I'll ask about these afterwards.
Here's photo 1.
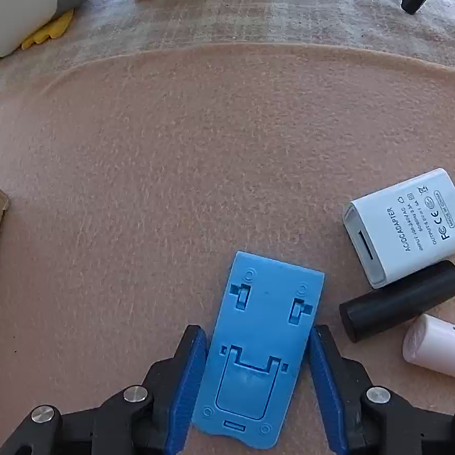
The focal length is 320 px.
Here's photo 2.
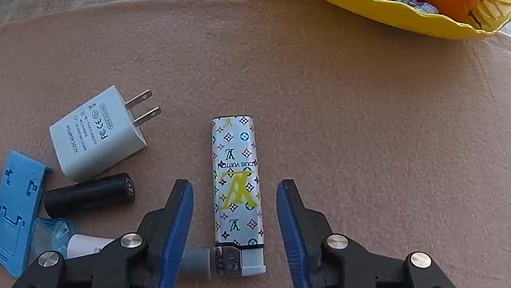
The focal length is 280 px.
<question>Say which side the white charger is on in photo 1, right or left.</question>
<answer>right</answer>
